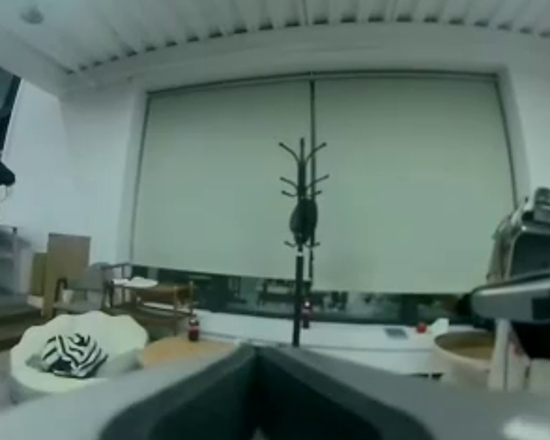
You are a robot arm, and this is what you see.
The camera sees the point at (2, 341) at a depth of 1.541 m.
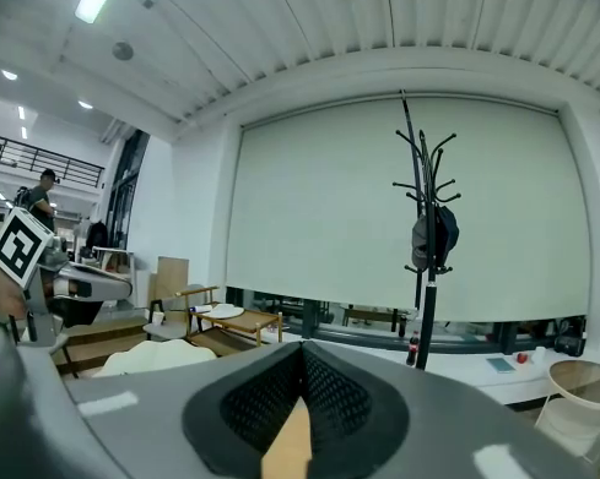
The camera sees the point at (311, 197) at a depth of 1.524 m.
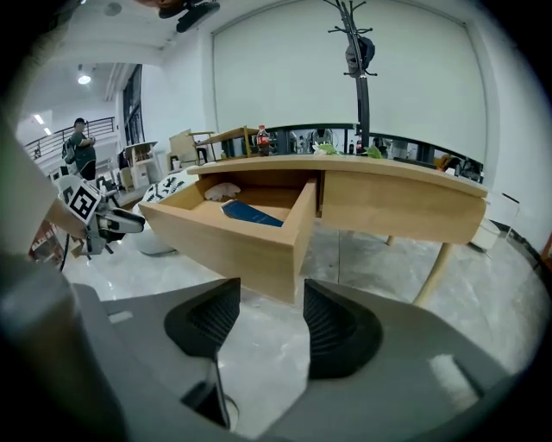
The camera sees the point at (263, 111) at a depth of 1.242 m.
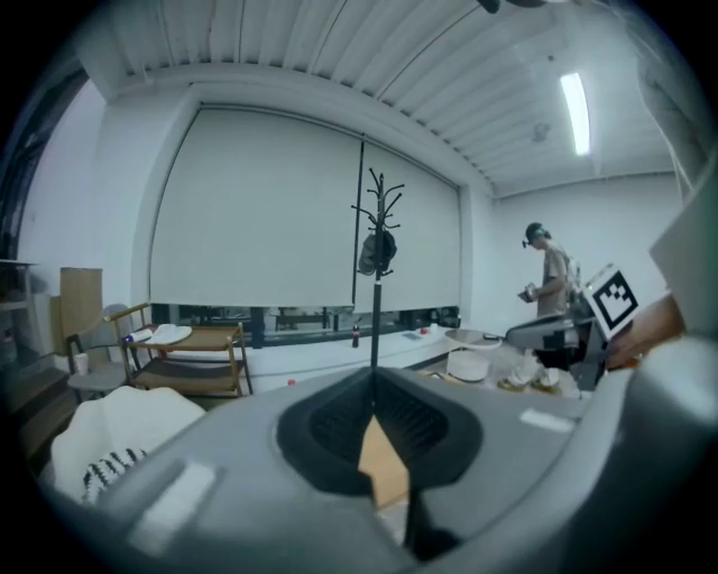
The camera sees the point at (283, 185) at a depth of 1.188 m.
